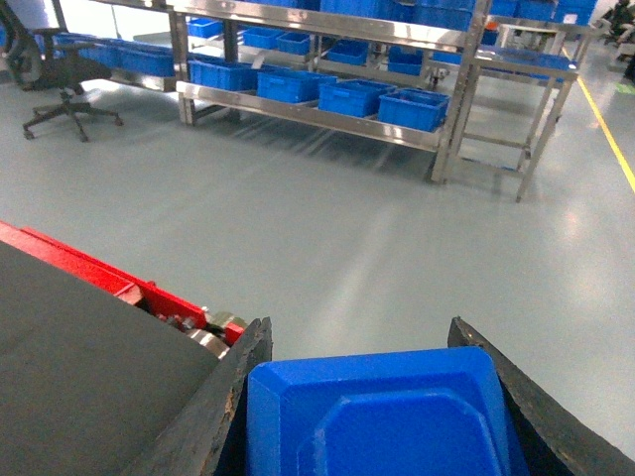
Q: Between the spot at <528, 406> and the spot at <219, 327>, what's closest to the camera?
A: The spot at <528, 406>.
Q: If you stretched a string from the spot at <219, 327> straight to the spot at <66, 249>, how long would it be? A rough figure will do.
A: Approximately 10 inches.
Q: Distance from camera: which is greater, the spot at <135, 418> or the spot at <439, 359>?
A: The spot at <135, 418>.
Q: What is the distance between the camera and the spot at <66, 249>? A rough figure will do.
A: Approximately 22 inches.
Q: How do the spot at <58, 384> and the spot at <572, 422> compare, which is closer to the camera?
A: The spot at <572, 422>.
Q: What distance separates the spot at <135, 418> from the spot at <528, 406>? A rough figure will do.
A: Approximately 15 inches.
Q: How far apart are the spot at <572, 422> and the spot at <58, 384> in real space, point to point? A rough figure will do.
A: Approximately 17 inches.
